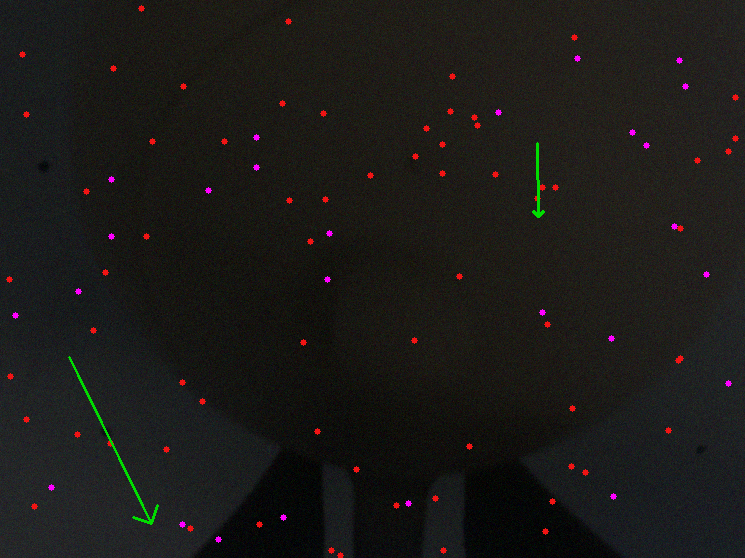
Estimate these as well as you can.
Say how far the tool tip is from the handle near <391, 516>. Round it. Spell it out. Two centimetres.
